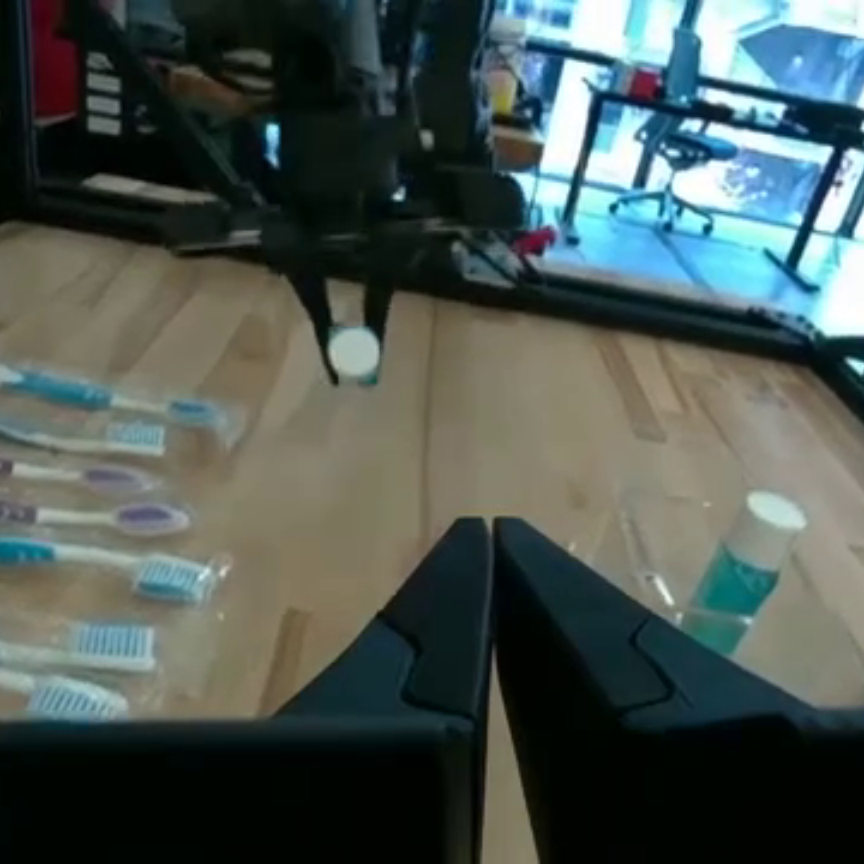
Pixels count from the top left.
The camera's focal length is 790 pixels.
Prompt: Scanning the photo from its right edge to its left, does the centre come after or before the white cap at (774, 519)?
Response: after

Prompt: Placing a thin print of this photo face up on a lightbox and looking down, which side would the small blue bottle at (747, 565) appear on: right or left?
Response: right

